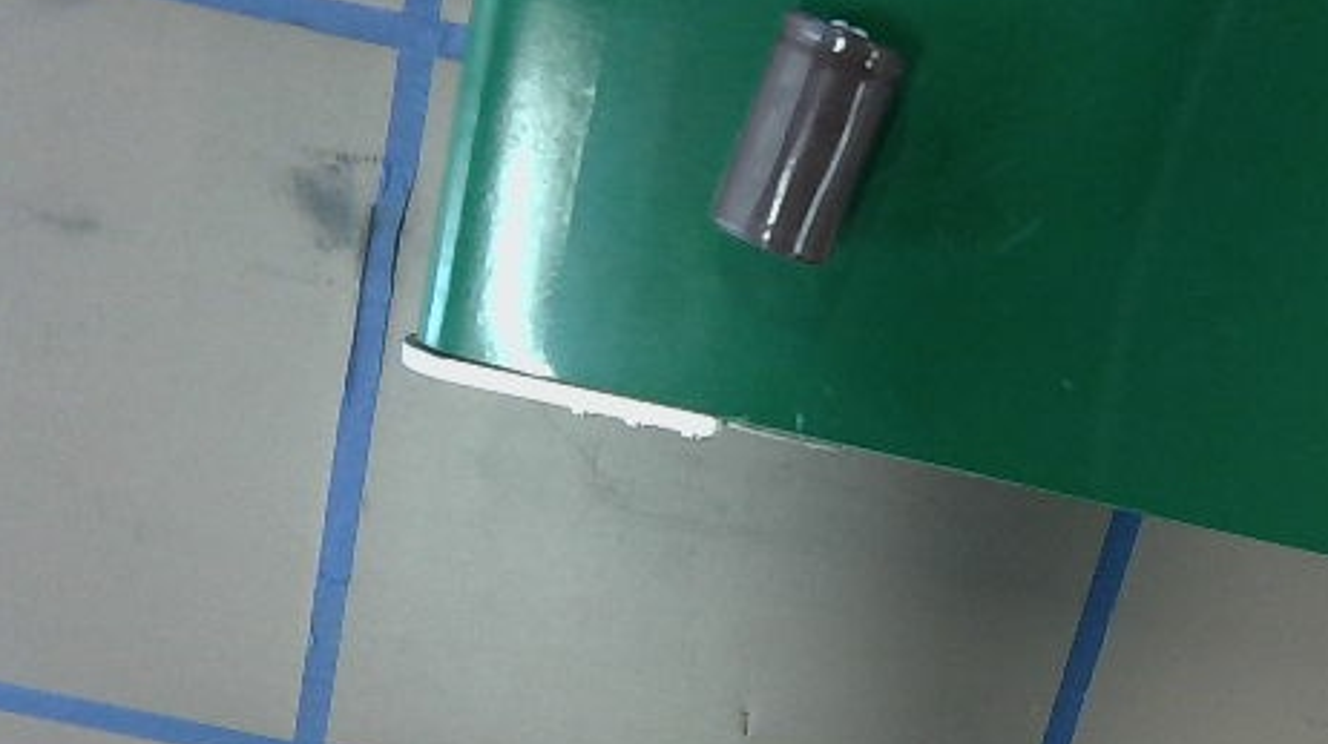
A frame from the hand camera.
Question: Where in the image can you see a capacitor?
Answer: (809, 133)

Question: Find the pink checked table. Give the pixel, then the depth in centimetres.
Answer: Not visible.

